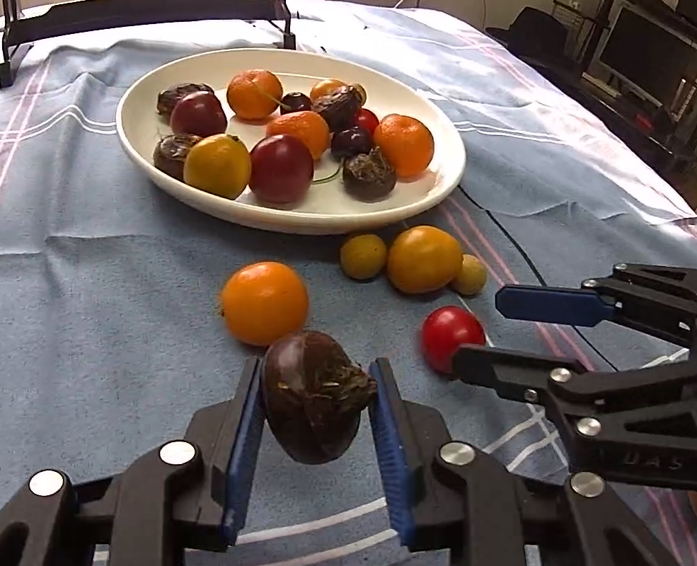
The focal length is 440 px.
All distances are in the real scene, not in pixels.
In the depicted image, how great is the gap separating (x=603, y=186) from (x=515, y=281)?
24.3 centimetres

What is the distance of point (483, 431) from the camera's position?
0.621ft

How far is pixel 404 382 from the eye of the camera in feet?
0.661

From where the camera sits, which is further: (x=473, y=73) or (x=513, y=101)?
(x=473, y=73)

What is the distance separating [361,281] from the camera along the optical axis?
0.785ft

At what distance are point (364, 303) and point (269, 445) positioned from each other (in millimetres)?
93

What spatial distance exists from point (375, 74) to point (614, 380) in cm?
34.6

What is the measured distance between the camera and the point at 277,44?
1.614 feet

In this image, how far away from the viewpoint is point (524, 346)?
23.1cm

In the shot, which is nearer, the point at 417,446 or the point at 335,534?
the point at 417,446

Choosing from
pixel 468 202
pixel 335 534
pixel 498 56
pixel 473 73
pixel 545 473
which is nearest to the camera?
pixel 335 534

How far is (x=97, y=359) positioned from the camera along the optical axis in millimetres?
169

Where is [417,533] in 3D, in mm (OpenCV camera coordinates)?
(13, 45, 68)

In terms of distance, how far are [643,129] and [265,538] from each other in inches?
48.92

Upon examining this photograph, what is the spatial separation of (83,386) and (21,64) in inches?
17.83

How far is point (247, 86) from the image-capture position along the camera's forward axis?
0.300 m

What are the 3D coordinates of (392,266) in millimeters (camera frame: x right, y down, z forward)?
(23, -9, 230)

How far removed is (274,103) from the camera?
0.312 m

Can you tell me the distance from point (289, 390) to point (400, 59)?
0.556 meters

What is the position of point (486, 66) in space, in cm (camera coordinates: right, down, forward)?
(22.3, -33.7, 60.0)

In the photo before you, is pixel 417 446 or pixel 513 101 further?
pixel 513 101

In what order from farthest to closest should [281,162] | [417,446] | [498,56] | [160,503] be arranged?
[498,56], [281,162], [417,446], [160,503]

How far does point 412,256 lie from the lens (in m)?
0.223
